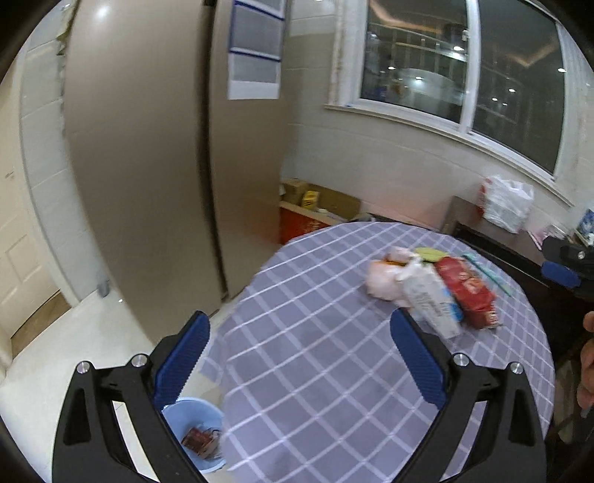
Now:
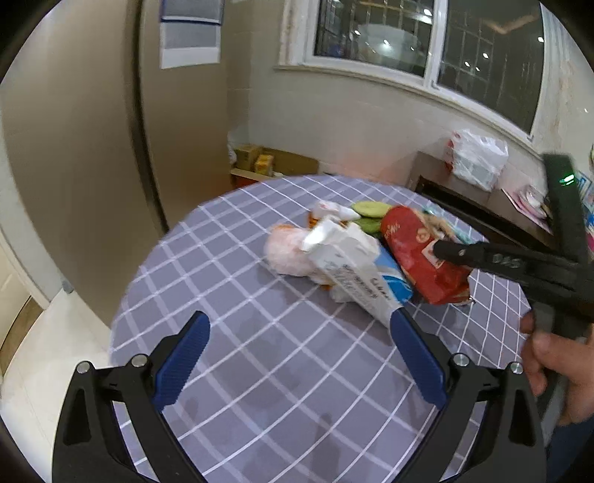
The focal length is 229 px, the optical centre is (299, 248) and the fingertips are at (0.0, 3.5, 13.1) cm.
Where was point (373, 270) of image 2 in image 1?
[441, 297]
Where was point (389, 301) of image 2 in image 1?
[449, 320]
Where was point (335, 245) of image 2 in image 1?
[420, 278]
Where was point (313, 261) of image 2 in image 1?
[402, 289]
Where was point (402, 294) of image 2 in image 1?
[456, 317]
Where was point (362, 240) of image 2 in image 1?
[434, 279]
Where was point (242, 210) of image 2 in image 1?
[329, 247]
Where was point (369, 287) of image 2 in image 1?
[437, 309]
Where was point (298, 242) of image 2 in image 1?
[394, 275]
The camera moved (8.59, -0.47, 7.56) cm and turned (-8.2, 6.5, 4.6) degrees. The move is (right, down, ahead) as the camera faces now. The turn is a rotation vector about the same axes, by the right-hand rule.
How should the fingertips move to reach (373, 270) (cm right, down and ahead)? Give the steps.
In image 1: (441, 297)
Lens distortion: too large to triangulate
Depth by eye ≈ 18.8 cm
Right of the camera ≈ 6.3 cm
Down from the camera ≈ 1.9 cm
From the fingertips = (right, down, depth) − fingertips = (6.3, 1.9, 18.8) − (0.0, 3.5, 13.1) = (6.3, -1.6, 5.7) cm
Between the fingers? no
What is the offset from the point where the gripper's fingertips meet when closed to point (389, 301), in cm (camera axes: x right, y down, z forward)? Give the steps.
In image 1: (449, 320)
Lens distortion: too large to triangulate
Depth by eye ≈ 18.9 cm
Right of the camera ≈ 8.1 cm
Down from the camera ≈ 4.8 cm
From the fingertips = (right, down, depth) − fingertips = (8.1, 4.8, 18.9) − (0.0, 3.5, 13.1) = (8.1, 1.3, 5.8) cm
Between the fingers? no
